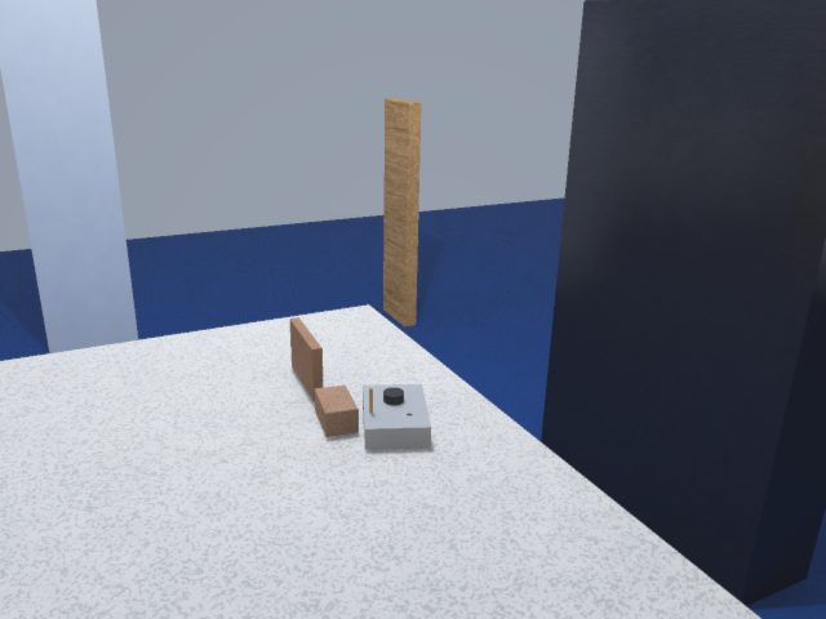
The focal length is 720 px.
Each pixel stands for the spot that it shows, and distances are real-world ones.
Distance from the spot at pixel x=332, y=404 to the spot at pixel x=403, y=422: 10 centimetres
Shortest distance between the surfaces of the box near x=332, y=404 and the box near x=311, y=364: 3 centimetres
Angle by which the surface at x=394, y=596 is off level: 0 deg
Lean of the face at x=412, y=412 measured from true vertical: 89 deg
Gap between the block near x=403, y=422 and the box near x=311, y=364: 6 centimetres
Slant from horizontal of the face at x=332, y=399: 0 deg
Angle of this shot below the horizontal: 21 deg
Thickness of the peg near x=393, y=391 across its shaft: 3 centimetres
